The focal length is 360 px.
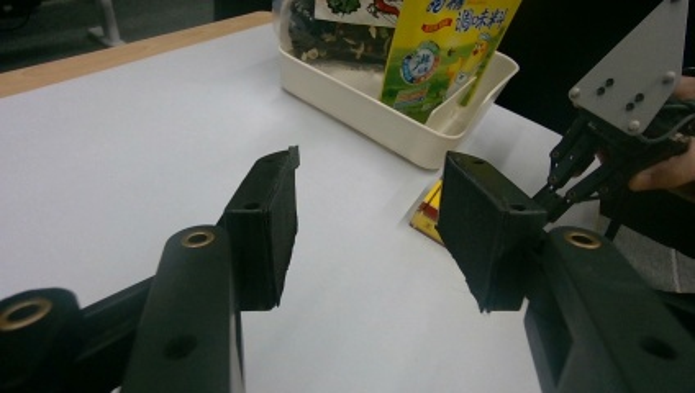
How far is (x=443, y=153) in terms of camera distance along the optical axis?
0.34 m

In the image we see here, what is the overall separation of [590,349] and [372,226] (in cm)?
24.6

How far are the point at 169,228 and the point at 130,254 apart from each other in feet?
0.10

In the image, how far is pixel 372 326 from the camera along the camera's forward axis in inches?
9.32

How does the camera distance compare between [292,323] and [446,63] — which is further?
[446,63]

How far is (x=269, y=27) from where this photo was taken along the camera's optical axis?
0.54m

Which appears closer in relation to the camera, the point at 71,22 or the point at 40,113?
the point at 40,113

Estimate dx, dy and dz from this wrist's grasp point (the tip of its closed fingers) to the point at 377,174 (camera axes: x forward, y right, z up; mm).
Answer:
(240, 25, 17)

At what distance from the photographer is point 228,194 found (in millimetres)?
291

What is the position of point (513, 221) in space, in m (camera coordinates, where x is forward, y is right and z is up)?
(0.078, 0.037, -0.005)

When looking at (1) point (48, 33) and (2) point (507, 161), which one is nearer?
(2) point (507, 161)

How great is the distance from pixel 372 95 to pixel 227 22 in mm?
288

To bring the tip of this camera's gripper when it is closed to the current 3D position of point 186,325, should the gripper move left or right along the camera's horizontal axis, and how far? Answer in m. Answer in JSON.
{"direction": "left", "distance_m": 0.029}

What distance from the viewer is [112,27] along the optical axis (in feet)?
5.06

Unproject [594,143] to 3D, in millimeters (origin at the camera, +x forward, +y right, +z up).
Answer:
(297, 208, 45)

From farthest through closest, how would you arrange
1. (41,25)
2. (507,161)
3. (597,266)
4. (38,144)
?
(41,25) → (507,161) → (38,144) → (597,266)

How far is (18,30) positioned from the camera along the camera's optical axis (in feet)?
5.04

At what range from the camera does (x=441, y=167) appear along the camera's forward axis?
0.38 m

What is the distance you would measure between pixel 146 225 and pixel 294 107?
20.6 centimetres

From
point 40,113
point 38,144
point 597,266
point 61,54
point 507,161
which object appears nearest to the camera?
point 597,266

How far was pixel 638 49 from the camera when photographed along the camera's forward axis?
0.767ft

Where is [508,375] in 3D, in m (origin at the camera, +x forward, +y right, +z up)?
(0.233, 0.107, -0.118)

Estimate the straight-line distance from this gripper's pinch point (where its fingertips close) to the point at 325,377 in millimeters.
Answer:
151

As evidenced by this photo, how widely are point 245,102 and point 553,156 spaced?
31.1cm

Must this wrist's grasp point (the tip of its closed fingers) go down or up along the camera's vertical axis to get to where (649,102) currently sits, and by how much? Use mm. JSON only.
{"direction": "up", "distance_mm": 57}

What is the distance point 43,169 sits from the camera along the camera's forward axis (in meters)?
0.27
